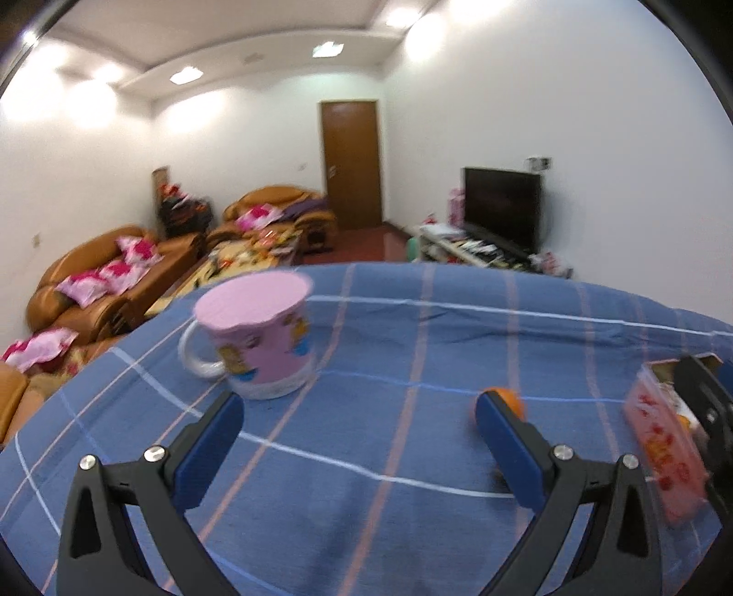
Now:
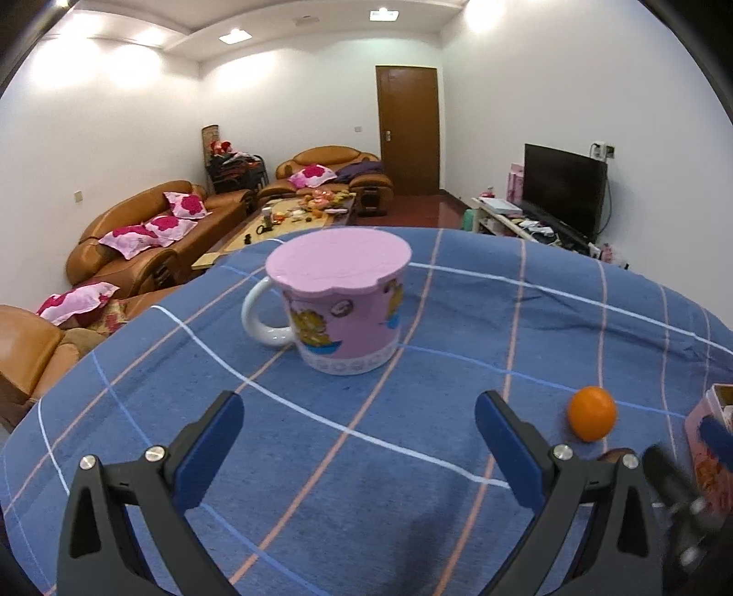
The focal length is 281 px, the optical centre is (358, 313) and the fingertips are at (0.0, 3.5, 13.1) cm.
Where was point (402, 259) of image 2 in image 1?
[298, 295]
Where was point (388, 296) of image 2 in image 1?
[289, 328]
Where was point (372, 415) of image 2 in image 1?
[287, 429]
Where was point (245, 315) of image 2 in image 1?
[182, 353]
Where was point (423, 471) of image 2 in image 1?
[330, 472]
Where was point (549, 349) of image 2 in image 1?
[455, 359]
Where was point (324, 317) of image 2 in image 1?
[240, 350]
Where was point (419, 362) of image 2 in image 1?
[331, 383]
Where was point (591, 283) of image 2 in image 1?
[500, 293]
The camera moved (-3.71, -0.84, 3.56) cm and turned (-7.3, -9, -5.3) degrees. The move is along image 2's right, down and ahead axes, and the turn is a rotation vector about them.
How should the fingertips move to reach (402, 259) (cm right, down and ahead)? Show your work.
In image 1: (298, 295)
Lens distortion: small
With the camera's turn undone = (298, 295) rotated by (7.3, 9, 5.3) degrees = (346, 256)
Shift in x = 346 - 402 = -56 px
Pixels from centre = 346 - 358 = -12 px
Depth = (focal length * move right - pixels from centre * move ahead) / shift = (281 * (-3.71) - (-12) * 3.56) / (-56) = (-1042.51 - (-42.72)) / (-56) = -999.79 / (-56) = 17.9 cm
Right of the camera = (x - centre x) * depth / focal length = (402 - 358) * 17.9 / 281 = 2.8 cm
Down from the camera = (y - centre y) * depth / focal length = (259 - 313) * 17.9 / 281 = -3.4 cm
From the fingertips = (right, down, depth) - fingertips = (2.8, -3.4, 17.9) - (0.0, 3.5, 13.1) = (2.8, -6.9, 4.8) cm
Between the fingers? no
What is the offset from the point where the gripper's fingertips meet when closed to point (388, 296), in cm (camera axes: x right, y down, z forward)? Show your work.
In image 1: (289, 328)
Lens distortion: small
With the camera's turn undone = (289, 328) rotated by (7.3, 9, 5.3) degrees = (335, 288)
Shift in x = 335 - 388 = -53 px
Pixels from centre = 335 - 358 = -23 px
Depth = (focal length * move right - pixels from centre * move ahead) / shift = (281 * (-3.71) - (-23) * 3.56) / (-53) = (-1042.51 - (-81.88)) / (-53) = -960.63 / (-53) = 18.1 cm
Right of the camera = (x - centre x) * depth / focal length = (388 - 358) * 18.1 / 281 = 1.9 cm
Down from the camera = (y - centre y) * depth / focal length = (296 - 313) * 18.1 / 281 = -1.1 cm
From the fingertips = (right, down, depth) - fingertips = (1.9, -1.1, 18.1) - (0.0, 3.5, 13.1) = (1.9, -4.6, 5.0) cm
Between the fingers? no
